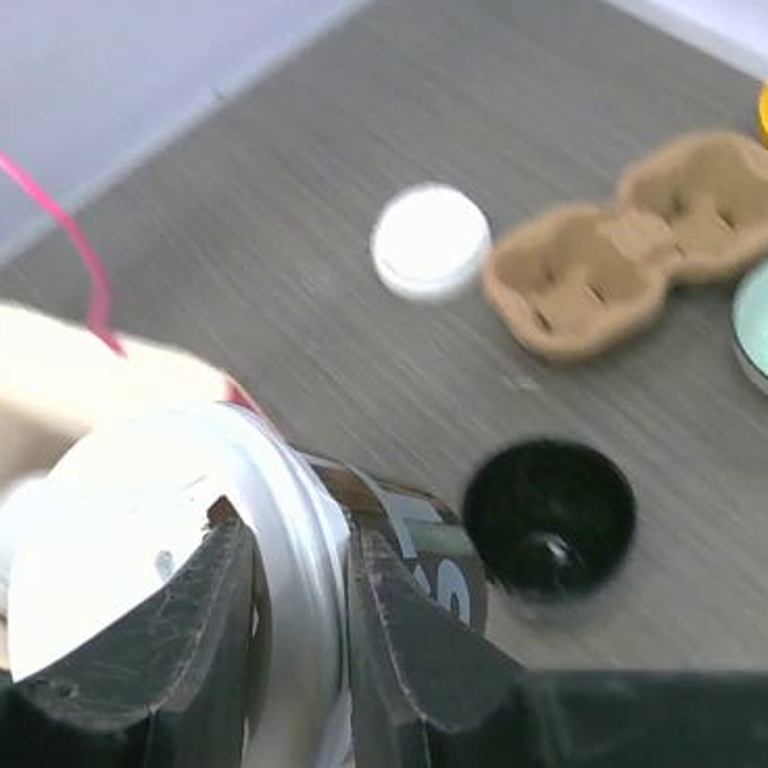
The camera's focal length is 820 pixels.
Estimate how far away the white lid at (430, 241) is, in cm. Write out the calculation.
Real size ~ 9.4 cm
Edge pixels: (403, 297), (456, 190)
Size in the image = sqrt((456 - 403)**2 + (297 - 190)**2) = 119 px
Depth = focal length * real size / size in the image = 820 * 9.4 / 119 = 64.8 cm
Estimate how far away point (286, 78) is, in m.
0.781
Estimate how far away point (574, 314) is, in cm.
56.2
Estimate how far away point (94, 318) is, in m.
0.696
